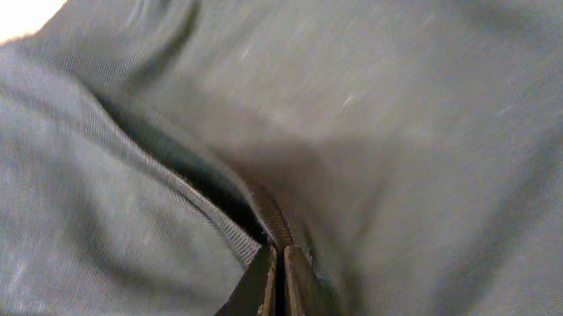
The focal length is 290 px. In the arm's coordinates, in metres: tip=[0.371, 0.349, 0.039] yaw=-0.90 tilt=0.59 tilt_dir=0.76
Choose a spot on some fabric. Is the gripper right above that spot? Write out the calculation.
Fabric: at (376, 104)
Where the gripper would land: (284, 243)
Error right in the image ≈ 0.047 m
Error up in the image ≈ 0.069 m
Image right, in the arm's axes = (cos(yaw), sin(yaw)) = (cos(-0.90), sin(-0.90)) = (0.622, -0.783)
Image up, in the arm's axes = (-sin(yaw), cos(yaw)) = (0.783, 0.622)
Move = error right × image right + error up × image up = 0.047 × (0.622, -0.783) + 0.069 × (0.783, 0.622) = (0.083, 0.006) m
Target = tip + move = (0.371, 0.349) + (0.083, 0.006) = (0.454, 0.355) m
Distance to move = √(0.083² + 0.006²) = 0.083 m
Lined up (within 0.02 m)? 0.083 ≥ 0.02, so no
